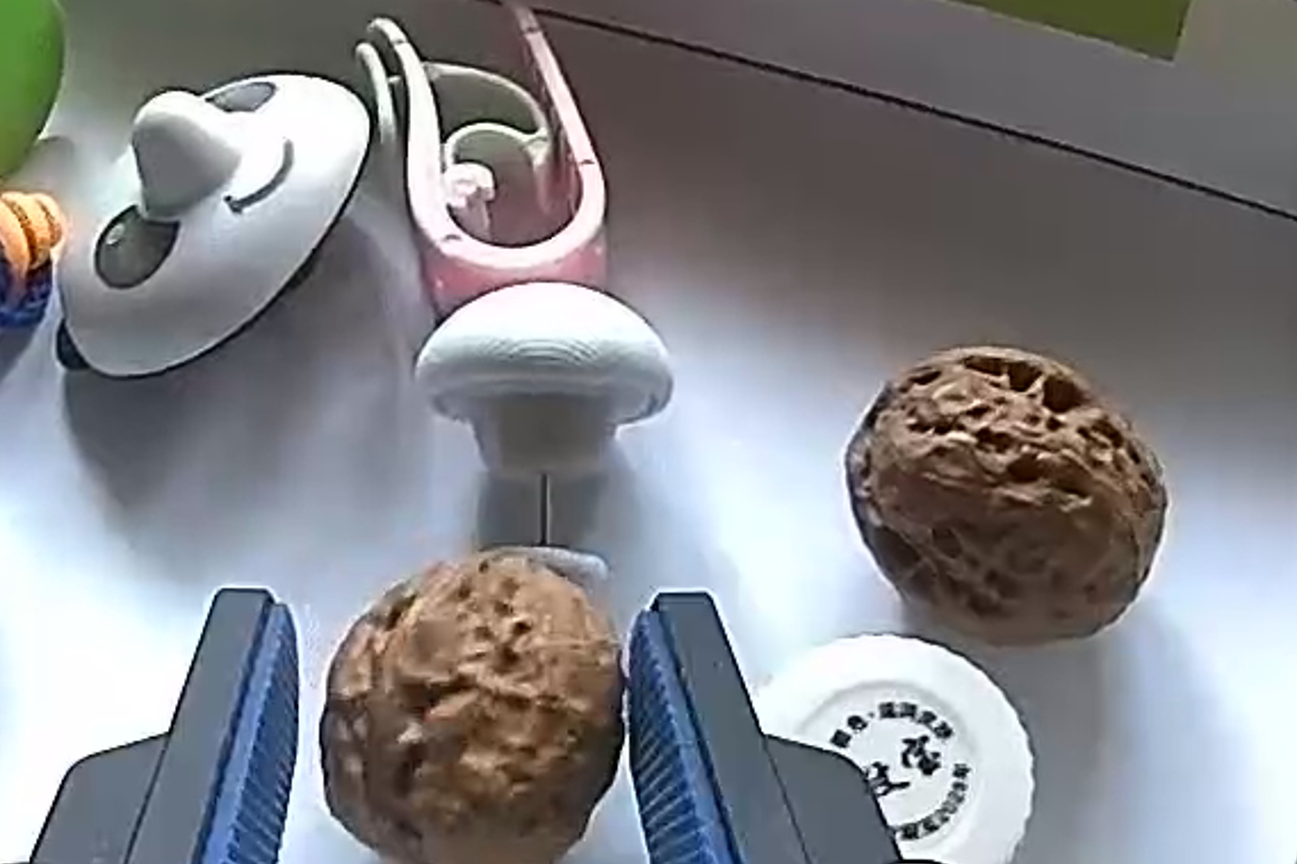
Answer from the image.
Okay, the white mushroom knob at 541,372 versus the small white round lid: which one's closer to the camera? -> The small white round lid is closer to the camera.
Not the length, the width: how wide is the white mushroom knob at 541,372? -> Around 0.8 in across.
